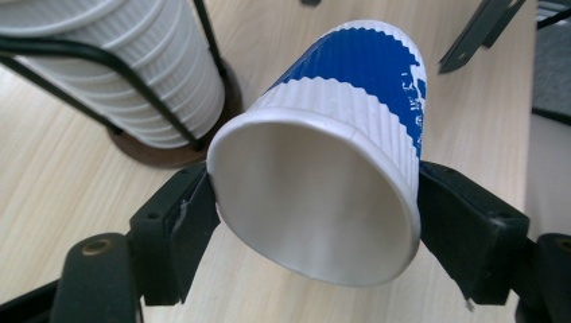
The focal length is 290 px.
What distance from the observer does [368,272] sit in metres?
0.091

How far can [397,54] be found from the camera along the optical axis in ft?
0.304

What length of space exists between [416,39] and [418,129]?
216 millimetres

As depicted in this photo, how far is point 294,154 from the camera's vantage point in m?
0.104

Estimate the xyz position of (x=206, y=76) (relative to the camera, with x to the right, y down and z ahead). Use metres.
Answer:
(-0.050, -0.054, 0.184)

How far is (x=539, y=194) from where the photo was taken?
312 millimetres

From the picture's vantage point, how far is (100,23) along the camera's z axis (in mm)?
105

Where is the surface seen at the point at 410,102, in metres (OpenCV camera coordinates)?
(0.036, -0.017, 0.084)

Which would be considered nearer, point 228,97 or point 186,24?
point 186,24

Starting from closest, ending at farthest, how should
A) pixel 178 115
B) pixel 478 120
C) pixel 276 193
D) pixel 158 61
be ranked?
pixel 276 193
pixel 158 61
pixel 178 115
pixel 478 120

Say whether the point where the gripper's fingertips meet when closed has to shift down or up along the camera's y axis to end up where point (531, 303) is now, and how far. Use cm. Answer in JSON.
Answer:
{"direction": "down", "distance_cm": 2.3}

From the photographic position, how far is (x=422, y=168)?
90 mm

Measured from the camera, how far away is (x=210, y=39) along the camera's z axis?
0.636 ft

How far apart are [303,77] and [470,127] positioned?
0.690ft

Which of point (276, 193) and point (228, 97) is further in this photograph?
point (228, 97)

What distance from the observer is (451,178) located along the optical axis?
8.2cm

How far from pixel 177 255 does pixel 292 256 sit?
0.047 m

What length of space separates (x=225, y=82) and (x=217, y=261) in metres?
0.135

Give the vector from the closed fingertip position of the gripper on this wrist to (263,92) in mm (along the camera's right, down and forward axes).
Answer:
(-28, -65, 127)

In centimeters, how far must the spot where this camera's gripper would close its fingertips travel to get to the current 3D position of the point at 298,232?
2.0

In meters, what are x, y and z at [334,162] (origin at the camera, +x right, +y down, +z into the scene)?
(0.017, 0.000, 0.105)

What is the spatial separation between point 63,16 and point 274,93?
0.079 m

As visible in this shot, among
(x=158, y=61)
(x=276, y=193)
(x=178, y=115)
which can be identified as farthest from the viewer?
(x=178, y=115)

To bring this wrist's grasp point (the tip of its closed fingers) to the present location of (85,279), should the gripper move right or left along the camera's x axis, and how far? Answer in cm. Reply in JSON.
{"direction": "left", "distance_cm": 4.7}

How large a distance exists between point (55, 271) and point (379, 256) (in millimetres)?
224

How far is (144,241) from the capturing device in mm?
66

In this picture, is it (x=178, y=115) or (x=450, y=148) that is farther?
(x=450, y=148)
